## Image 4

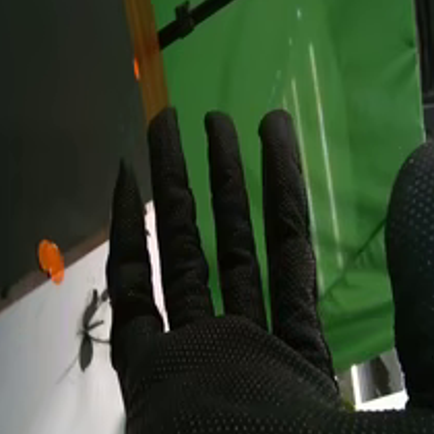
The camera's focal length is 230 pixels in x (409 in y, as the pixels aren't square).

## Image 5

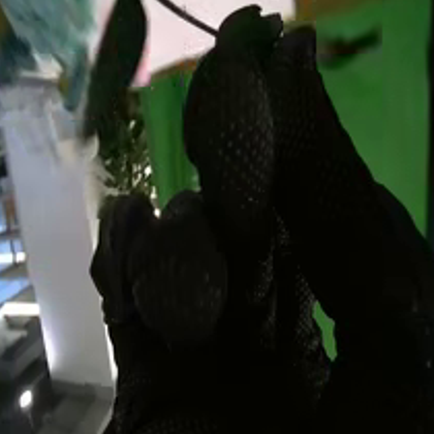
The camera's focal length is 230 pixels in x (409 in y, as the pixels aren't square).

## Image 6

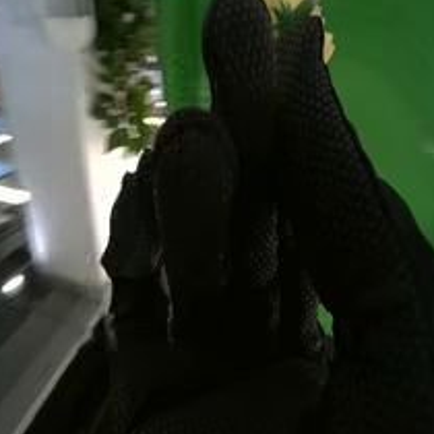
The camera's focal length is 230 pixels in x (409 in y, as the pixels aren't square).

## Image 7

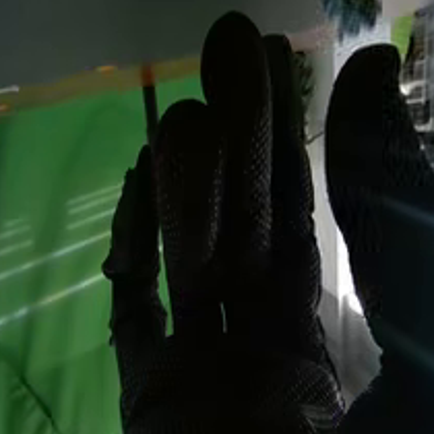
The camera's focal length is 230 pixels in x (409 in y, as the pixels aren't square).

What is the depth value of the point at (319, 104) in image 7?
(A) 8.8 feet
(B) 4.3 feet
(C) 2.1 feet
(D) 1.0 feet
(A)
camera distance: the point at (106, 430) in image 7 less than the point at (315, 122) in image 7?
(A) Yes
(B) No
(A)
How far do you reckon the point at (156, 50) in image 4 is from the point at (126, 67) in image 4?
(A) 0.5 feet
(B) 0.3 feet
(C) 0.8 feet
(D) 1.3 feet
(A)
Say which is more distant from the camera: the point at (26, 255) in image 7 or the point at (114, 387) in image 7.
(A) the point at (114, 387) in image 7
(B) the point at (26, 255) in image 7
(A)
